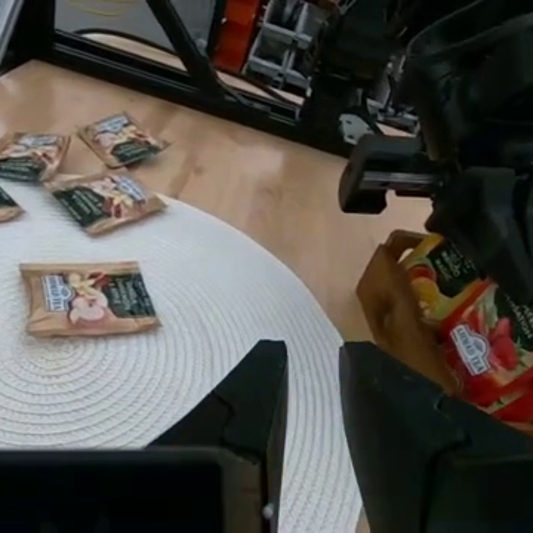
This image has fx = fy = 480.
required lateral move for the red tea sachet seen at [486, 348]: Right
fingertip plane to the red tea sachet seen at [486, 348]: 15.3 cm
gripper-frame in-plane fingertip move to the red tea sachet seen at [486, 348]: Right: 12.0 cm, then down: 8.8 cm
